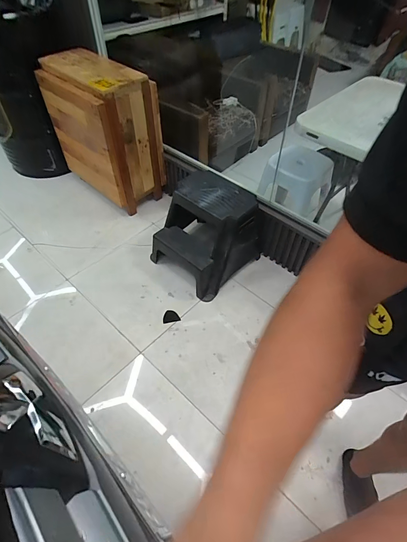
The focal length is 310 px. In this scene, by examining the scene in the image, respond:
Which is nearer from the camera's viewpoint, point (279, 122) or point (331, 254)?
point (331, 254)

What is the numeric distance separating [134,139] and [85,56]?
0.56 metres

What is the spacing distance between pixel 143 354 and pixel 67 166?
59.62 inches

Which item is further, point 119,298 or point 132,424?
point 119,298

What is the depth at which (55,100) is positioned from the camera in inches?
66.04

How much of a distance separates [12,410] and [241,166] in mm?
2356

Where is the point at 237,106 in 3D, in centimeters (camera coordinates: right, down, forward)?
(25.3, -121.2, 230.7)

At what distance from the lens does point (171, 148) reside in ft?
6.27

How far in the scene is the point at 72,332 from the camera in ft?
4.68

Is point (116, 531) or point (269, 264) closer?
point (116, 531)

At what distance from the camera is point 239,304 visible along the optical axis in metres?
1.56

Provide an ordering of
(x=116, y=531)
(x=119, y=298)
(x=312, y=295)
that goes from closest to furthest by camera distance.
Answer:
(x=312, y=295)
(x=116, y=531)
(x=119, y=298)

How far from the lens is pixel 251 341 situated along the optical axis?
1419 mm

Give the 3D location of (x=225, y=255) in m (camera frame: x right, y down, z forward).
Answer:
(0.107, -0.074, 1.485)

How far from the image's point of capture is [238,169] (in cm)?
244.4

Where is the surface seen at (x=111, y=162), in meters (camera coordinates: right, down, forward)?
(-0.483, -0.572, 1.648)

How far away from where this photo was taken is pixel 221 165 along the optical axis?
7.340ft

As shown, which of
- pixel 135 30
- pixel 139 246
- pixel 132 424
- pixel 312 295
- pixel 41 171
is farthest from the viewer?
pixel 41 171

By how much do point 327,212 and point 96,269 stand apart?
1.42 meters

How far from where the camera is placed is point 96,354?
54.40 inches

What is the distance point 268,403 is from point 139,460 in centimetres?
113.0

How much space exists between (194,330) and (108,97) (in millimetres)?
1126

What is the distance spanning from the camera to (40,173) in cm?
227.0
